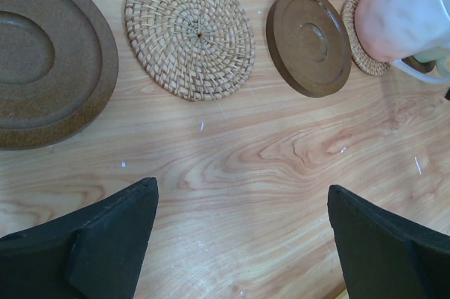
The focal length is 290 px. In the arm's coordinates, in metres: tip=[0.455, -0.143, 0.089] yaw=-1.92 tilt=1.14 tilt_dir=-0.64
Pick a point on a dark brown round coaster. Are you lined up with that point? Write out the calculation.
Dark brown round coaster: pixel (307, 36)
Going straight down, the gripper lands at: (188, 191)
Gap right in the image ≈ 0.110 m
Gap up in the image ≈ 0.158 m
Image right, in the arm's axes = (cos(yaw), sin(yaw)) = (cos(-1.92), sin(-1.92)) = (-0.342, -0.940)
Image up, in the arm's axes = (-sin(yaw), cos(yaw)) = (0.940, -0.342)
Move = gap right · image right + gap up · image up = 0.110 · (-0.342, -0.940) + 0.158 · (0.940, -0.342) = (0.111, -0.157) m
Goal = tip + move = (0.455, -0.143) + (0.111, -0.157) = (0.566, -0.300) m
Length of the move = √(0.111² + (-0.157)²) = 0.192 m
Lined up (within 0.02 m)? 0.192 ≥ 0.02, so no
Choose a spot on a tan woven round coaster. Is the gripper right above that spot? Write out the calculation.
Tan woven round coaster: pixel (189, 29)
Going straight down, the gripper lands at: (188, 191)
Gap right in the image ≈ -0.011 m
Gap up in the image ≈ 0.121 m
Image right, in the arm's axes = (cos(yaw), sin(yaw)) = (cos(-1.92), sin(-1.92)) = (-0.342, -0.940)
Image up, in the arm's axes = (-sin(yaw), cos(yaw)) = (0.940, -0.342)
Move = gap right · image right + gap up · image up = -0.011 · (-0.342, -0.940) + 0.121 · (0.940, -0.342) = (0.118, -0.031) m
Goal = tip + move = (0.455, -0.143) + (0.118, -0.031) = (0.573, -0.174) m
Length of the move = √(0.118² + (-0.031)²) = 0.122 m
Lined up (within 0.02 m)? 0.122 ≥ 0.02, so no
